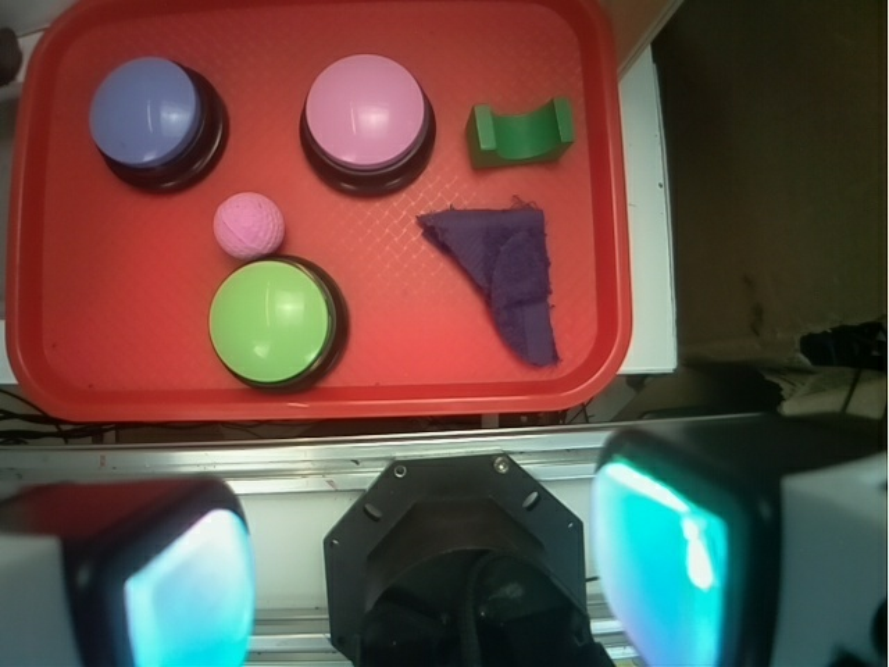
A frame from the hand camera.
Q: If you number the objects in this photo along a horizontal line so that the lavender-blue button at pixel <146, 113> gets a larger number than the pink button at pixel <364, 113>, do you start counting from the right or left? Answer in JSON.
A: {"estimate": "right"}
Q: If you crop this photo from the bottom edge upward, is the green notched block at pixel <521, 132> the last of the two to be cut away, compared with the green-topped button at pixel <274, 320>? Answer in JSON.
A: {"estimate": "yes"}
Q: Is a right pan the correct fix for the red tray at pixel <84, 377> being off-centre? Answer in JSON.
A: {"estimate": "no"}
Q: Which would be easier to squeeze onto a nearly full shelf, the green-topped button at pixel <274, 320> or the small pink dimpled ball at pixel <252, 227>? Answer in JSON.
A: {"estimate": "the small pink dimpled ball"}
